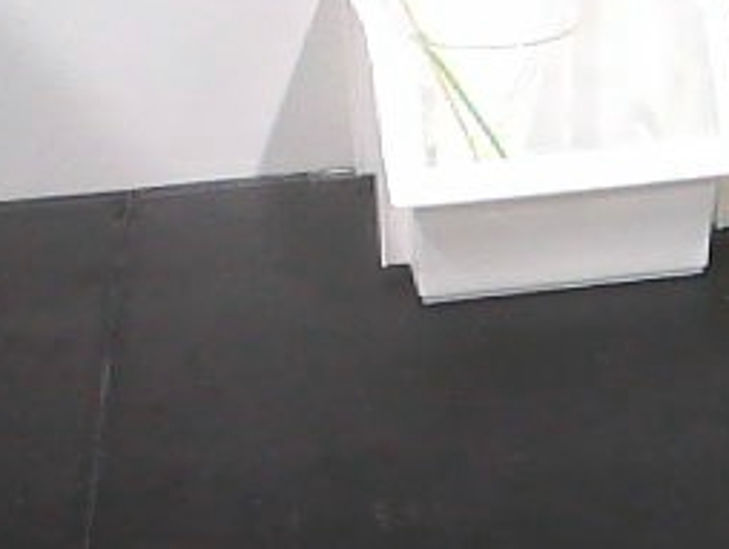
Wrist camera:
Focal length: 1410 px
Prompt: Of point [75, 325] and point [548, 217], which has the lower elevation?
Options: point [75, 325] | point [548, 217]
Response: point [75, 325]

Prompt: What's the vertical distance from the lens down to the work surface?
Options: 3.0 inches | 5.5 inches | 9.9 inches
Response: 9.9 inches

